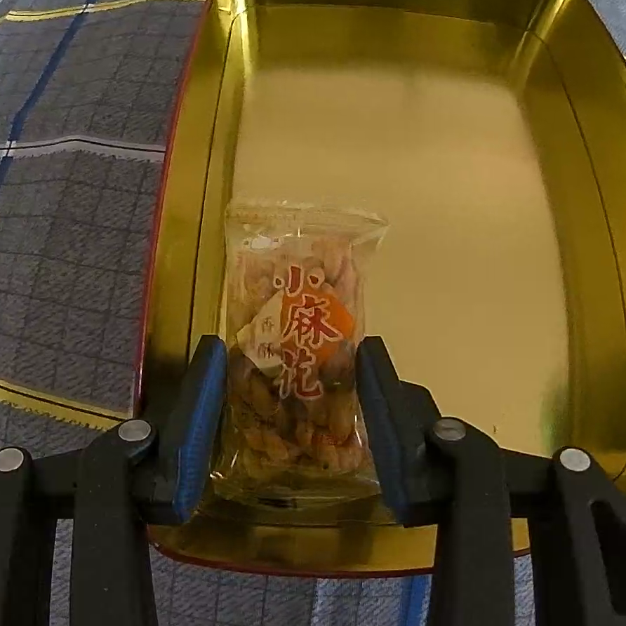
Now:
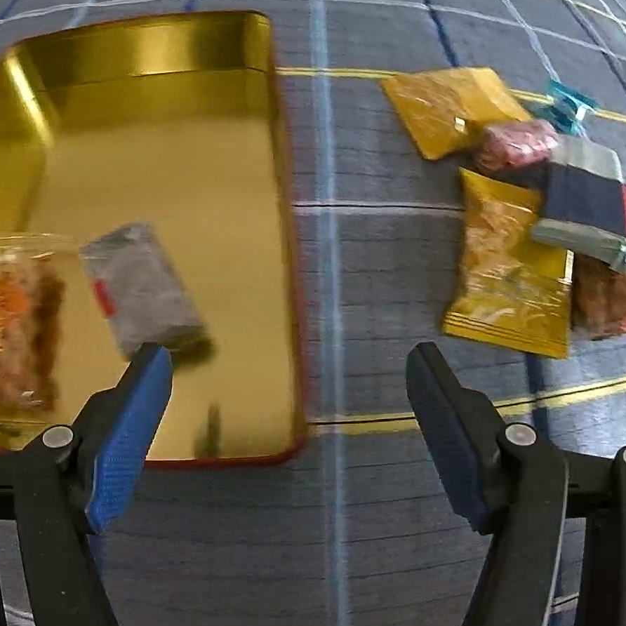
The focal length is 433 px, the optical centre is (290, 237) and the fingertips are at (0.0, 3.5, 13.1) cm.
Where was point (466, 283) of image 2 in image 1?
out of view
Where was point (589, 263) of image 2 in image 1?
out of view
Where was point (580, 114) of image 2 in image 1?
out of view
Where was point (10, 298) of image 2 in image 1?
[322, 309]
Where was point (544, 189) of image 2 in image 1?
out of view
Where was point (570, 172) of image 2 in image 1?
out of view
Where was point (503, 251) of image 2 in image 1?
out of view
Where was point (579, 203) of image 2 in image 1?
out of view
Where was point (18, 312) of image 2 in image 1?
[342, 331]
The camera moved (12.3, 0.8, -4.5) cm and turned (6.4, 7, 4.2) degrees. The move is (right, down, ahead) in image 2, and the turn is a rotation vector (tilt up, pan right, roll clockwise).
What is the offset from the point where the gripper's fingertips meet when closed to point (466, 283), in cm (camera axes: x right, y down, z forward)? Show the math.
Same point in image 1: out of view, so can't triangulate
Depth ~ 19.8 cm
Right of the camera ~ 8.6 cm
Down from the camera ~ 2.2 cm
From the fingertips = (right, down, depth) - fingertips = (8.6, 2.2, 19.8) - (0.0, 3.5, 13.1) = (8.6, -1.3, 6.7) cm
Between the fingers? no
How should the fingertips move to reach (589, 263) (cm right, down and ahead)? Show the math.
Same point in image 1: out of view, so can't triangulate
Depth ~ 19.3 cm
Right of the camera ~ 16.1 cm
Down from the camera ~ 1.4 cm
From the fingertips = (right, down, depth) - fingertips = (16.1, 1.4, 19.3) - (0.0, 3.5, 13.1) = (16.1, -2.1, 6.2) cm
Between the fingers? no
